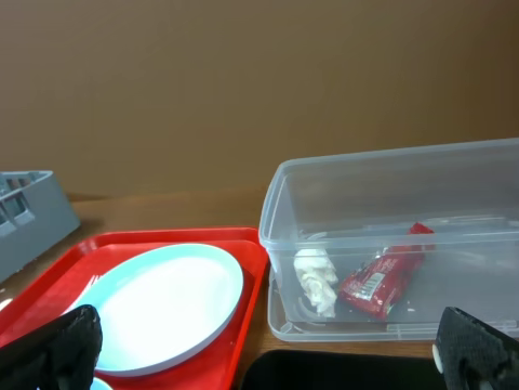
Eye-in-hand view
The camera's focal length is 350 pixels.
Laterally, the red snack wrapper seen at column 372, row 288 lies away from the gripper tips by 83 millimetres right.
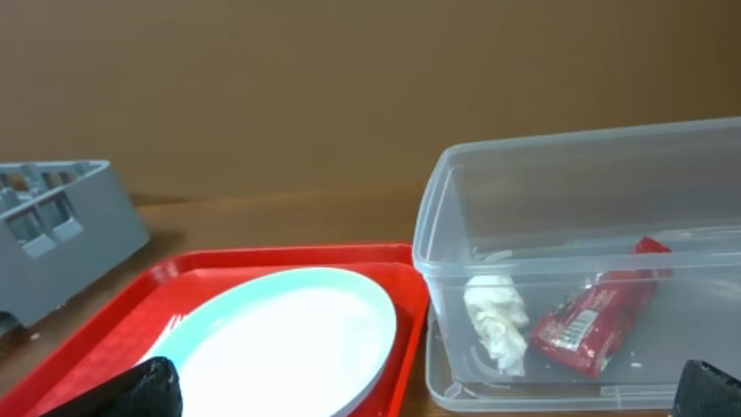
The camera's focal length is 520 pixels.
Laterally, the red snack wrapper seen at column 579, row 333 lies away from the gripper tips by 83 millimetres right.
